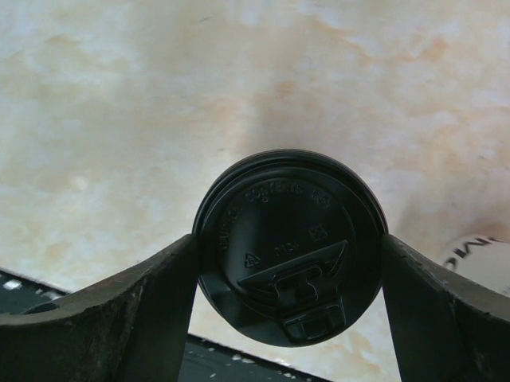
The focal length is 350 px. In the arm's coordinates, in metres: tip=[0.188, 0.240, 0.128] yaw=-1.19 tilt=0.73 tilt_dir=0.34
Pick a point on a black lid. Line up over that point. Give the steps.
Black lid: pixel (291, 224)
Spot straight below the gripper: (290, 240)
Gap right in the picture ≈ 0.000 m
Gap up in the picture ≈ 0.009 m
Picture right, in the arm's axes = (cos(yaw), sin(yaw)) = (cos(-1.19), sin(-1.19)) = (0.372, -0.928)
Picture up, in the arm's axes = (-sin(yaw), cos(yaw)) = (0.928, 0.372)
Move = gap right · picture right + gap up · picture up = 0.000 · (0.372, -0.928) + 0.009 · (0.928, 0.372) = (0.008, 0.003) m
Goal = tip + move = (0.188, 0.240) + (0.008, 0.003) = (0.196, 0.243) m
Distance to move = √(0.008² + 0.003²) = 0.009 m
Already lined up (within 0.02 m)? 0.009 < 0.02, so yes
